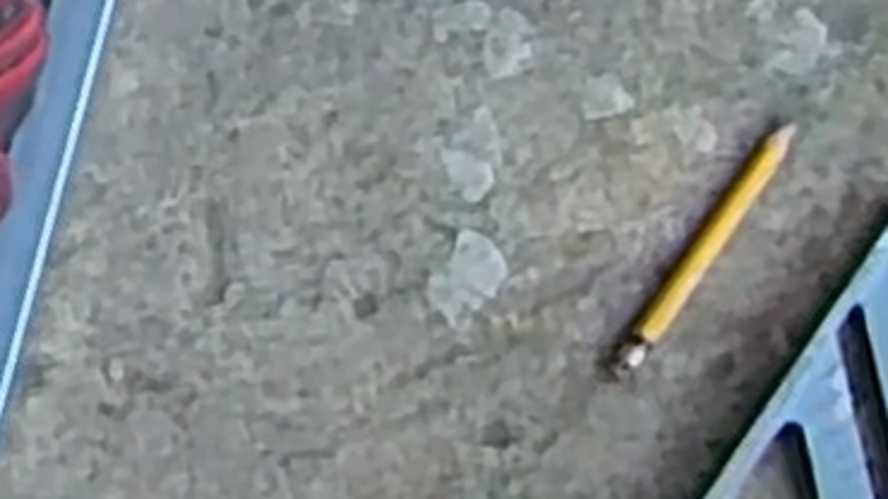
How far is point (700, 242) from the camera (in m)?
0.51
